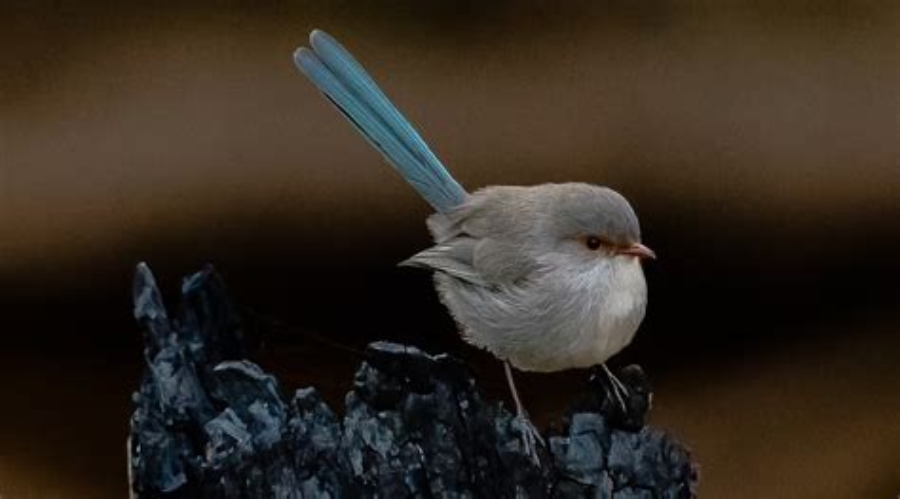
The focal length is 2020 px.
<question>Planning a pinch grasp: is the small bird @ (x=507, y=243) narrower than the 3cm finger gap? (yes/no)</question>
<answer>no</answer>
